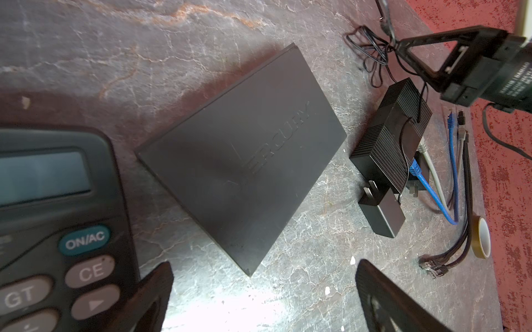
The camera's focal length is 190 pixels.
Query: Towing the switch located at 392,144 and the calculator located at 58,230 away from the lens together, is the calculator located at 58,230 the trailing one?
(A) yes
(B) no
Result: A
Query: If you cropped inward from the right edge of this photo, which would be cut off first, the switch located at 392,144 or the calculator located at 58,230?
(A) the switch
(B) the calculator
Result: A
Query: In photo terms, if a rope tied to the power adapter located at 380,213 is pulled leftwards, does the power adapter located at 380,213 move away from the centre or toward the centre?
(A) toward the centre
(B) away from the centre
Result: A
Query: If the arm was aimed at the calculator located at 58,230 but stopped at the switch located at 392,144, on which side of its target did it miss, right or left?
(A) left
(B) right
Result: B
